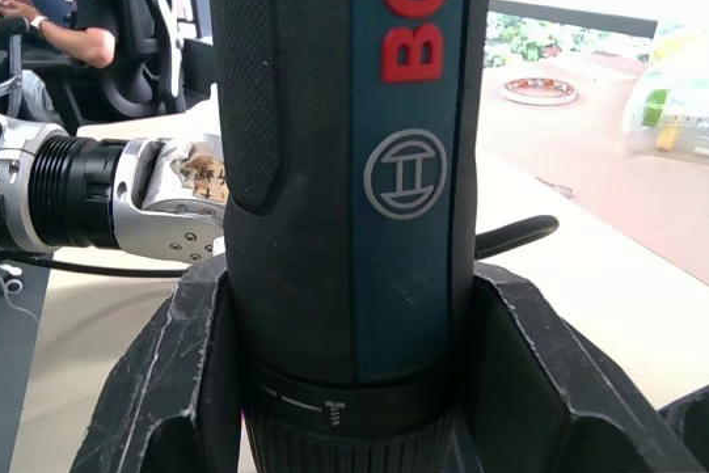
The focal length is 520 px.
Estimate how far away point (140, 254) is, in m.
0.249
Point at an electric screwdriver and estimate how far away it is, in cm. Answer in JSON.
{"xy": [350, 4], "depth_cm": 5.7}
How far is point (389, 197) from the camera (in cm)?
6.3
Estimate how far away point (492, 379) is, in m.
0.072
